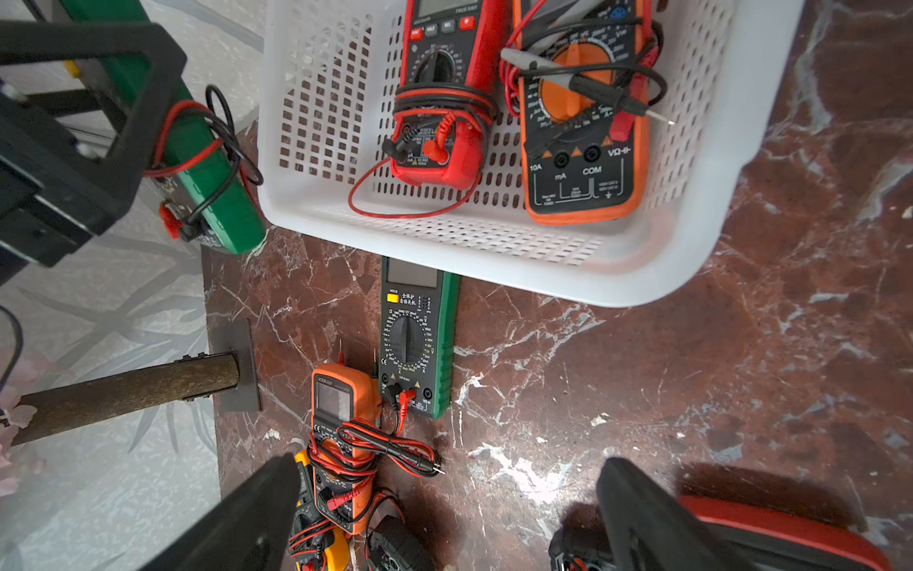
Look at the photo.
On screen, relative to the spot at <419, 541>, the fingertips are higher.
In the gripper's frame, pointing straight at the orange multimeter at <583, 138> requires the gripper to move up.
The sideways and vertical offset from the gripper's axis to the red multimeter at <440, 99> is 0.006 metres to the left and 0.098 metres up.
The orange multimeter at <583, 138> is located 0.199 metres from the end effector's fingertips.
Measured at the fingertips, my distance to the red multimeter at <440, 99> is 0.226 metres.
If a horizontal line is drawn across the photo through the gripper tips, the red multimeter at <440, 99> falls above it.
